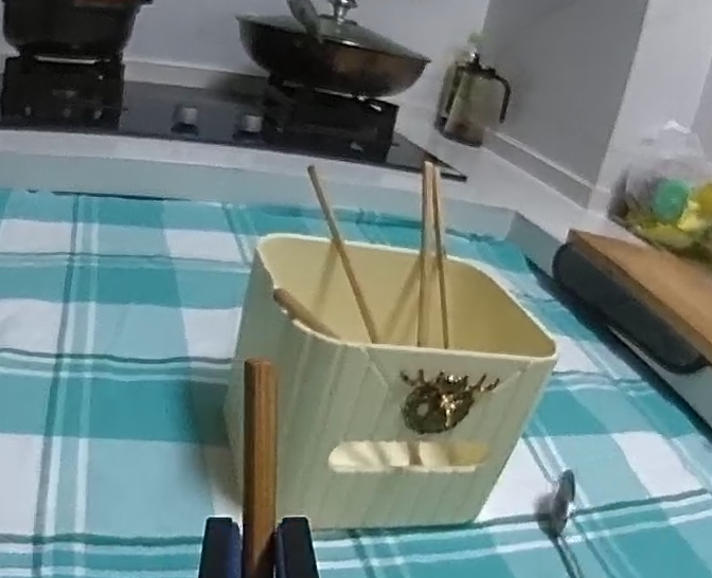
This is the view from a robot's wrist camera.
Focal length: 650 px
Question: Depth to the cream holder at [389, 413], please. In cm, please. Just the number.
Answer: 31.8

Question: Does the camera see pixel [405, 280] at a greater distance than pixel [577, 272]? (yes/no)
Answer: no

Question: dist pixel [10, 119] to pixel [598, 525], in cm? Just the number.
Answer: 79.6

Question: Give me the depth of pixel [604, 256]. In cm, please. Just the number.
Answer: 75.6

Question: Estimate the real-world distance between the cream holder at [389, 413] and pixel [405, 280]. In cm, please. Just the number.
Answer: 13.5

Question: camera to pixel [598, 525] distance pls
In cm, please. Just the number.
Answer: 41.8

